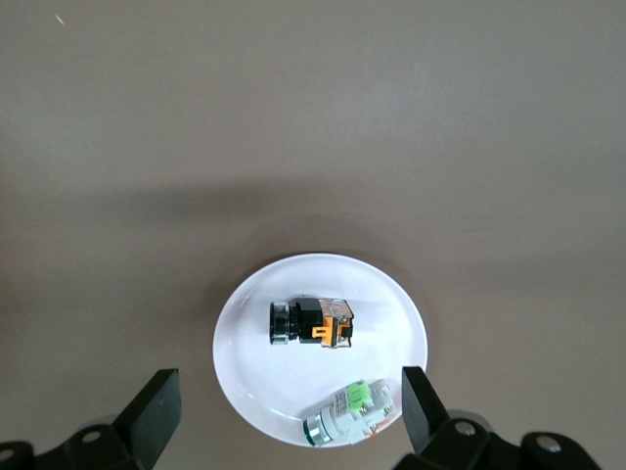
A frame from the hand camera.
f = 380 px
Q: Looking at this photo, what's the depth of the spot at column 361, row 333 in inches? No need to be exact.
A: 13
Q: Find the round white plate. Give the pixel, then the depth in inches.
A: column 253, row 377, 14 in
